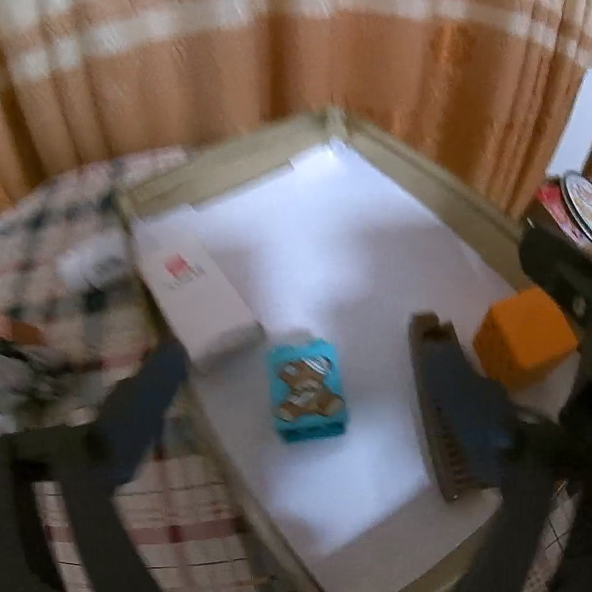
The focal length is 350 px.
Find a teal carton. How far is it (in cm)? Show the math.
Position in the image: (307, 393)
Endpoints: (269, 393), (341, 383)
Apparent size = sqrt((341 - 269)^2 + (393 - 383)^2) = 73 px
Real size ≈ 3.1 cm
Distance from the camera = focal length * real size / apparent size = 350 * 3.1 / 73 = 14.9 cm
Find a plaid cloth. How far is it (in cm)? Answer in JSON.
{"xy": [28, 259], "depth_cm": 23.9}
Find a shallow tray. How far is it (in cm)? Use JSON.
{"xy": [437, 179], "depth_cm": 22.3}
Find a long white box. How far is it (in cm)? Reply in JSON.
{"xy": [196, 298], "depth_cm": 17.9}
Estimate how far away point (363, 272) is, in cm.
21.8
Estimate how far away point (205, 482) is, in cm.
14.3
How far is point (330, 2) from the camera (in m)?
0.316
